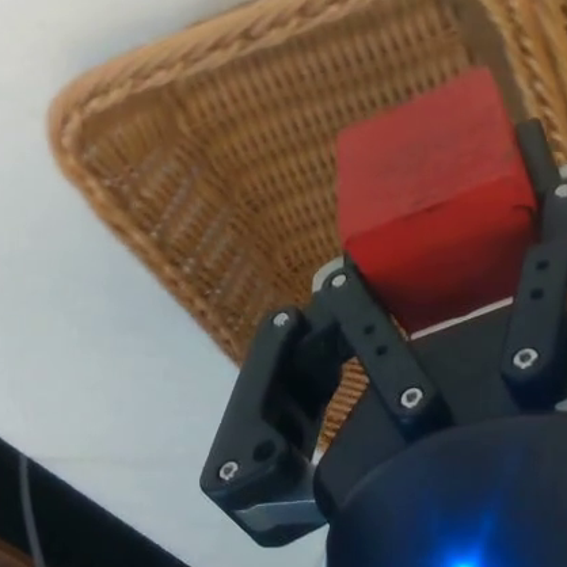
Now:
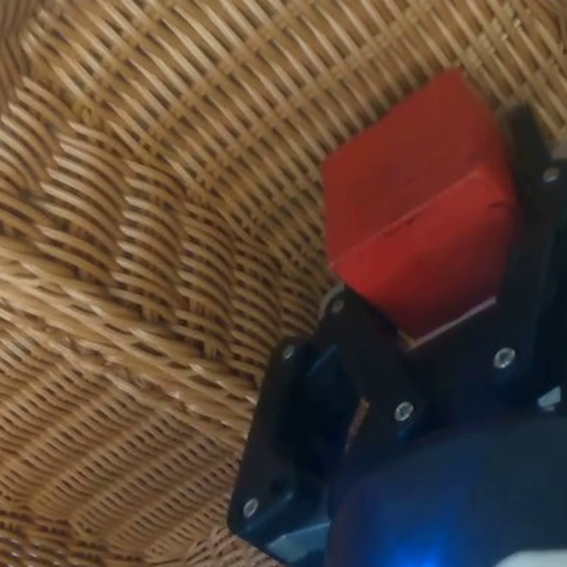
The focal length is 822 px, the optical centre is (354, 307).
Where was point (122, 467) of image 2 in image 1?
hidden
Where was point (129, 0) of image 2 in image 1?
out of view
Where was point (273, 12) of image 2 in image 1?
out of view
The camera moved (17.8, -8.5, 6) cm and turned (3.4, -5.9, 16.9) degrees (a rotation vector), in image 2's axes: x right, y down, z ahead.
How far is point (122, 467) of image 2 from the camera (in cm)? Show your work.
Same point in image 1: hidden, so can't triangulate
Depth by eye ≈ 39.9 cm
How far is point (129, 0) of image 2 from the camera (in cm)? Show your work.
Same point in image 1: out of view, so can't triangulate
Depth by eye ≈ 23.8 cm
